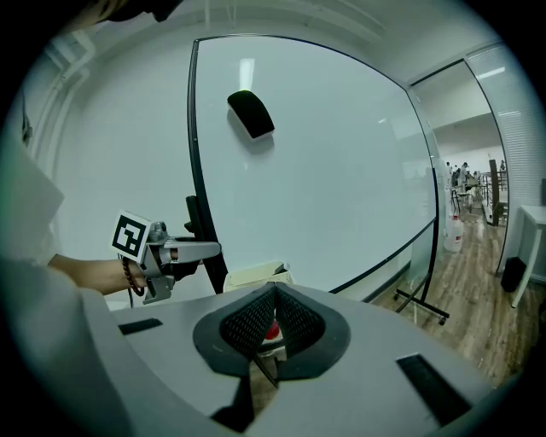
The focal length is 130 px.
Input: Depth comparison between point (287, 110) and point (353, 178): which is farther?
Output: point (353, 178)
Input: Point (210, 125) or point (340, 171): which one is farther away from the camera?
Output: point (340, 171)
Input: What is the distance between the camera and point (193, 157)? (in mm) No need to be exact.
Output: about 234 millimetres
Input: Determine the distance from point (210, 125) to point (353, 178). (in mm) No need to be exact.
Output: about 399 millimetres
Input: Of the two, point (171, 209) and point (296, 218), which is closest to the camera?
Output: point (296, 218)
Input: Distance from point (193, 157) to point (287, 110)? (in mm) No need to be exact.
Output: about 262 millimetres
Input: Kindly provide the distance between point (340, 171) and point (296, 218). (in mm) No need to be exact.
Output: about 186 millimetres
